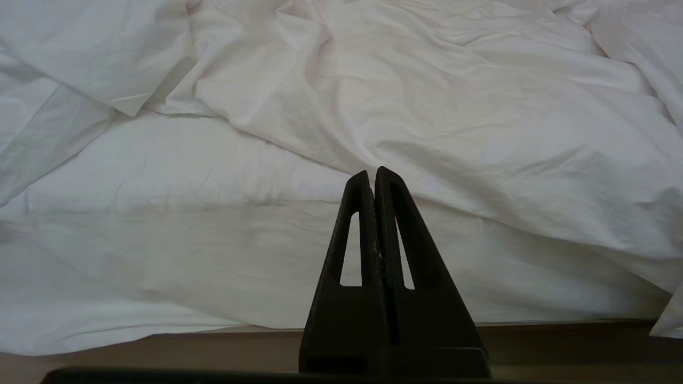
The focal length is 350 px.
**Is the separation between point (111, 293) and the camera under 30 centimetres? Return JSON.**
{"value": false}

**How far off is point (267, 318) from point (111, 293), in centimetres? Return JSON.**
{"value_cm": 22.2}

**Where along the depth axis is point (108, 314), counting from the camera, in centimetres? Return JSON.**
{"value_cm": 49.8}

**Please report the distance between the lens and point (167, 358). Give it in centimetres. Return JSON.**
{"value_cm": 63.8}

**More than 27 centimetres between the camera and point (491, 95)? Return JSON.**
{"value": true}

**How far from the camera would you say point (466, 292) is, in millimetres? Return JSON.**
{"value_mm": 453}

